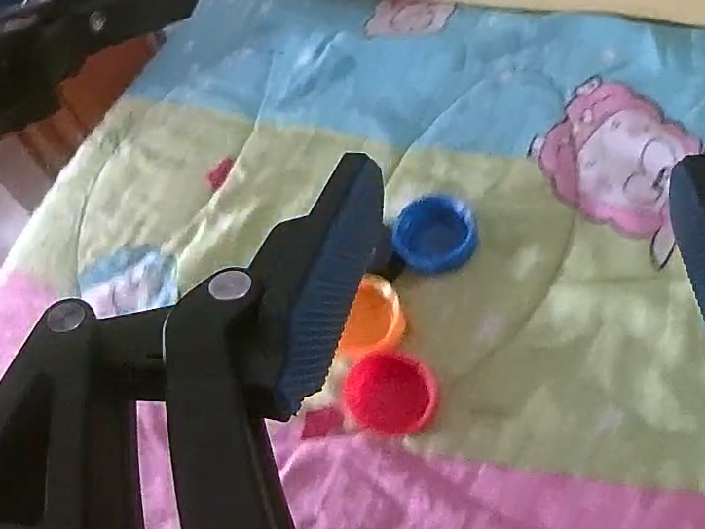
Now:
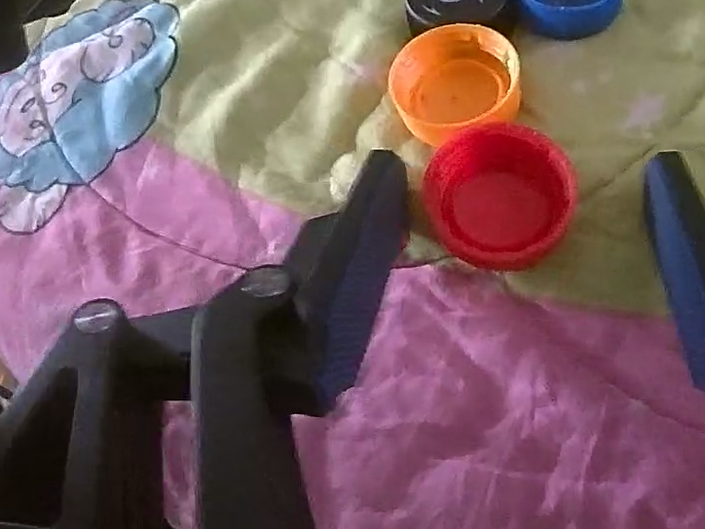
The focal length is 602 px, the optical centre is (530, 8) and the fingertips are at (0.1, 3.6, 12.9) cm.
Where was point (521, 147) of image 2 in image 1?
[400, 366]
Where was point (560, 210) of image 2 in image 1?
[428, 405]
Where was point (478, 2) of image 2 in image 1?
[375, 251]
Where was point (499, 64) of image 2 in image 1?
[388, 303]
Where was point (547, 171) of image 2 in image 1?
[418, 381]
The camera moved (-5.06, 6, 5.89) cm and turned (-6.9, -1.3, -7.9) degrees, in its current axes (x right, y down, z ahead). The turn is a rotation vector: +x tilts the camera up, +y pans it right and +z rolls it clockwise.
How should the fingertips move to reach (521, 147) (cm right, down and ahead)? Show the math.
In image 1: (400, 366)
Lens distortion: too large to triangulate
Estimated depth ≈ 12.5 cm
Right of the camera = (x - centre x) * depth / focal length = (521 - 530) * 12.5 / 602 = -0.2 cm
Down from the camera = (y - centre y) * depth / focal length = (147 - 8) * 12.5 / 602 = 2.9 cm
From the fingertips = (right, down, depth) - fingertips = (-0.2, 2.9, 12.5) - (0.1, 3.6, 12.9) = (-0.3, -0.7, -0.4) cm
Is that point where the fingertips would close? yes
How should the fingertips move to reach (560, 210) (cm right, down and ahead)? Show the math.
In image 1: (428, 405)
Lens distortion: too large to triangulate
Estimated depth ≈ 11.5 cm
Right of the camera = (x - centre x) * depth / focal length = (560 - 530) * 11.5 / 602 = 0.6 cm
Down from the camera = (y - centre y) * depth / focal length = (210 - 8) * 11.5 / 602 = 3.9 cm
From the fingertips = (right, down, depth) - fingertips = (0.6, 3.9, 11.5) - (0.1, 3.6, 12.9) = (0.5, 0.3, -1.4) cm
Is that point where the fingertips would close? yes
